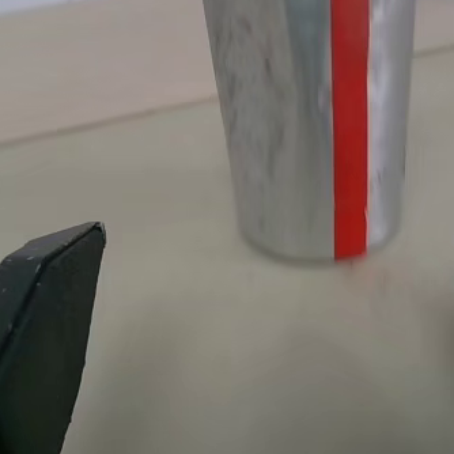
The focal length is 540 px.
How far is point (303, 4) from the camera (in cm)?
12.2
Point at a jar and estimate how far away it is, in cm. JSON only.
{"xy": [310, 70], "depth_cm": 13.0}
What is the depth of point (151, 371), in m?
0.126
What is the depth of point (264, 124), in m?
0.144
